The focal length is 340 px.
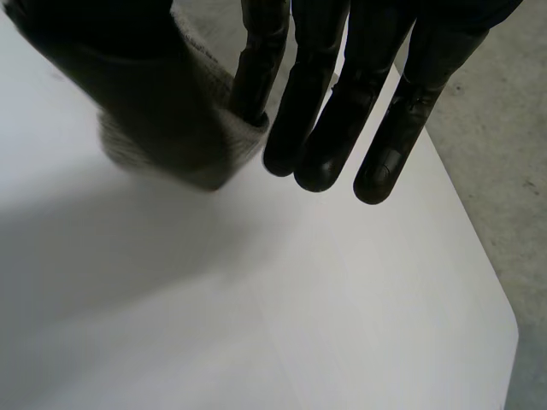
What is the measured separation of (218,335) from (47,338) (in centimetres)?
9.0

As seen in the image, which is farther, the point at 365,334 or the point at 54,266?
the point at 365,334

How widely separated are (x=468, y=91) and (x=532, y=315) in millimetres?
413

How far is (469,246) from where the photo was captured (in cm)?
56.8

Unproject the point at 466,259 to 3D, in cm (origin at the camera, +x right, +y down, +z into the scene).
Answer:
(31.1, 9.1, 53.2)

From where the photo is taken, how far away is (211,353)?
7.84 inches

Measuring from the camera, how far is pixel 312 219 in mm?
300

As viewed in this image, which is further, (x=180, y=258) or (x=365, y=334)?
(x=365, y=334)

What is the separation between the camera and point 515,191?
22.45 inches

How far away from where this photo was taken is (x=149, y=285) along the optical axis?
0.614 ft

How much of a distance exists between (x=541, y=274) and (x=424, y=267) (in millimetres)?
318

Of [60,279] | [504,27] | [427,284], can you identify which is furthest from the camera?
[504,27]

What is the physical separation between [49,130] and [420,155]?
1.746 feet

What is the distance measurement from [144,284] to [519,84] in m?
0.63

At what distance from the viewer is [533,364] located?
0.61 meters

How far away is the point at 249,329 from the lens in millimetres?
221

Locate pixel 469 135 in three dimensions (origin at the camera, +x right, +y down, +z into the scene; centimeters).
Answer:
(35.6, -11.9, 59.7)

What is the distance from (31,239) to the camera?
159 millimetres

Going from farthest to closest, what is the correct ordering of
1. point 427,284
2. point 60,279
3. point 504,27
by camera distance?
point 504,27 → point 427,284 → point 60,279

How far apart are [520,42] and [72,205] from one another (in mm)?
658

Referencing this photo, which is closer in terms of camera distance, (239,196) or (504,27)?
(239,196)

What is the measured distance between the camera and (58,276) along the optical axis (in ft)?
0.53

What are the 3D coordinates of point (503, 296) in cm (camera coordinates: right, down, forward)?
(42.1, 17.1, 60.1)
